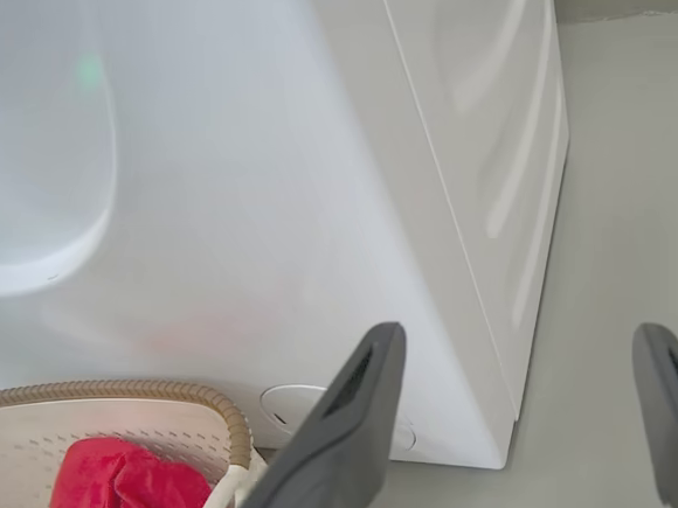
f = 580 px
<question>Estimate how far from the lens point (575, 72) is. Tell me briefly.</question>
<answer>Point (575, 72) sits 32.5 inches from the camera.</answer>
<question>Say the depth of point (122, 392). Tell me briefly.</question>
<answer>The depth of point (122, 392) is 17.7 inches.</answer>
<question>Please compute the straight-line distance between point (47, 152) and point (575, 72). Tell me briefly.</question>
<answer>The estimated distance from point (575, 72) to point (47, 152) is 28.7 inches.</answer>
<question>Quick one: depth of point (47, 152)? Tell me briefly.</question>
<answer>In this image, the depth of point (47, 152) is roughly 13.1 inches.</answer>
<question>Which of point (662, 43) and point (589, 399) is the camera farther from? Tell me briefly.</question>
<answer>Seen from the camera, of point (662, 43) and point (589, 399) the further one is point (662, 43).</answer>
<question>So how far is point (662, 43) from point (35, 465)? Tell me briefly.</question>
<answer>The distance of point (662, 43) from point (35, 465) is about 36.4 inches.</answer>
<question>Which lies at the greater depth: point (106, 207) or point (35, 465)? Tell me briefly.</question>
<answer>Measured from the camera, the farther of point (106, 207) and point (35, 465) is point (35, 465).</answer>
